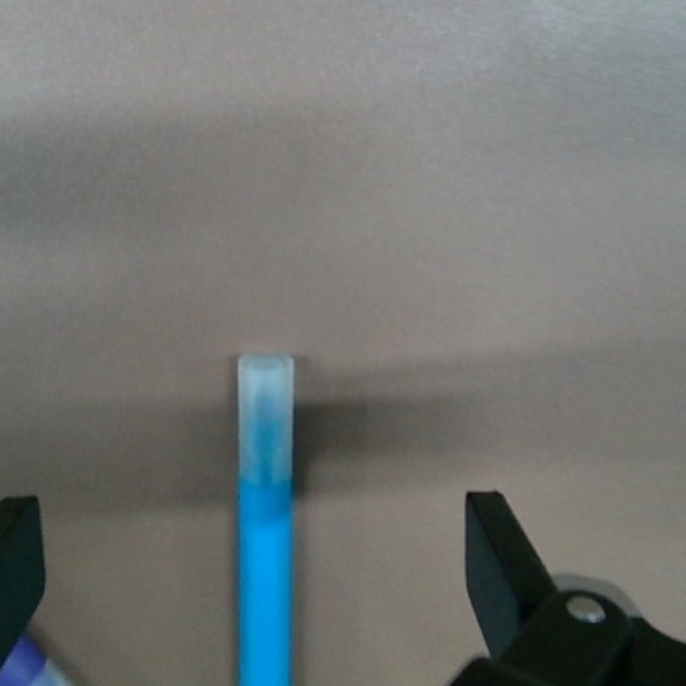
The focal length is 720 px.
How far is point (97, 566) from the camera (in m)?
0.215
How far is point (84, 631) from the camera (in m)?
0.221
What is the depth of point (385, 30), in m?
0.177
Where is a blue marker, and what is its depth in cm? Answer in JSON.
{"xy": [266, 376], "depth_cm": 19.2}
